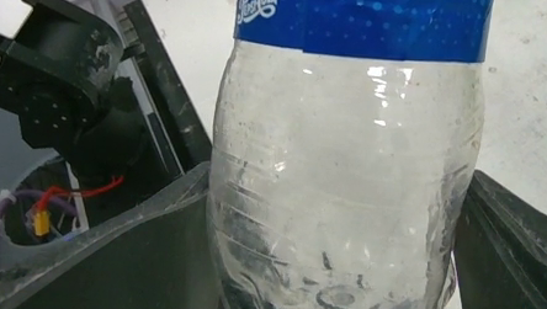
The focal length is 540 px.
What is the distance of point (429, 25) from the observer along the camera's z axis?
3.55 inches

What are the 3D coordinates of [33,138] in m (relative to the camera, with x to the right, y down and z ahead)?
(-0.172, -0.013, 0.417)

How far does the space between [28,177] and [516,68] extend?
445mm

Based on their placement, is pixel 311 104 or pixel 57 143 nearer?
pixel 311 104

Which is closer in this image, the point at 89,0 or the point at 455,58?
the point at 455,58

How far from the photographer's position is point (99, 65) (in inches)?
15.81

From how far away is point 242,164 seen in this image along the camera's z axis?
10.7 cm

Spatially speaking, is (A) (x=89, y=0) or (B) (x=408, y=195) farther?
(A) (x=89, y=0)

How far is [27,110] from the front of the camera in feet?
1.288

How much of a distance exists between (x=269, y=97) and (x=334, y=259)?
0.110 feet

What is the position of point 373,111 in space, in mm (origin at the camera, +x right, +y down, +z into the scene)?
(18, -8, 94)

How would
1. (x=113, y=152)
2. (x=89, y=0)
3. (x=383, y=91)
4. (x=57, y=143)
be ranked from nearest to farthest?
(x=383, y=91) < (x=57, y=143) < (x=113, y=152) < (x=89, y=0)

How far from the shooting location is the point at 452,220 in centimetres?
10.9

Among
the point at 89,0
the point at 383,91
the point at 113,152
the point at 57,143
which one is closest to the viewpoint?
the point at 383,91

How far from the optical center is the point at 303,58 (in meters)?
0.094

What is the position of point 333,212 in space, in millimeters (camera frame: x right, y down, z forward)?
(12, 11, 103)

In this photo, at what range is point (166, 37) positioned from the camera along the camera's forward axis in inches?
23.60

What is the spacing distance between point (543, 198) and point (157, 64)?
0.402 metres

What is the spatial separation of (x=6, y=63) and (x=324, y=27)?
1.071 feet

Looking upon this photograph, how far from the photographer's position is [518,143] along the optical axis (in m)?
0.387

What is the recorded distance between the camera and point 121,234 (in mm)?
98

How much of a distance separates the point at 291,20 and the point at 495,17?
17.46 inches
